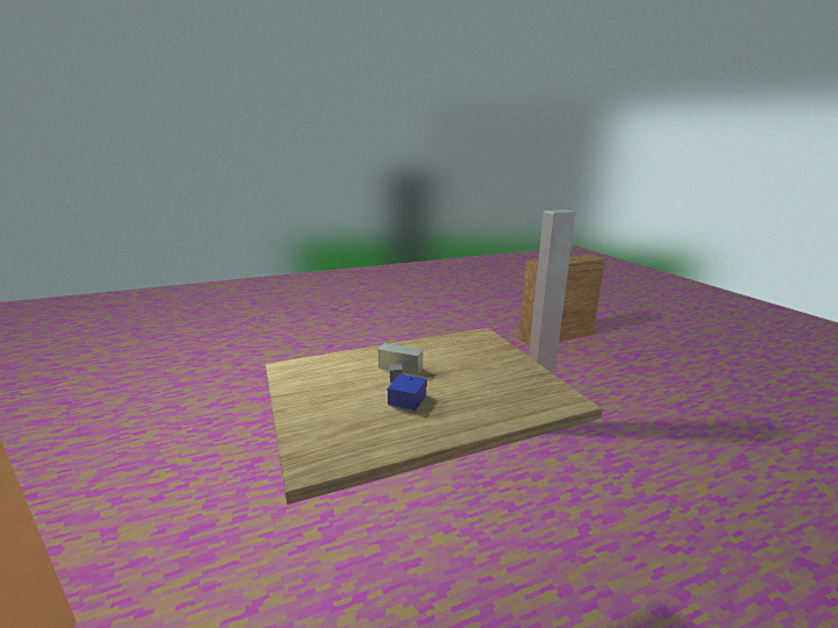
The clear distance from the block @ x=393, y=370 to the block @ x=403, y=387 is 0.036 metres.
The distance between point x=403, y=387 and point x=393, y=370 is 0.107 metres.
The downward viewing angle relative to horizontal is 21°.
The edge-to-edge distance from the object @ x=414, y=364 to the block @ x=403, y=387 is 0.082 metres.
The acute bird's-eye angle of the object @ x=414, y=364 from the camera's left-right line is 21°.
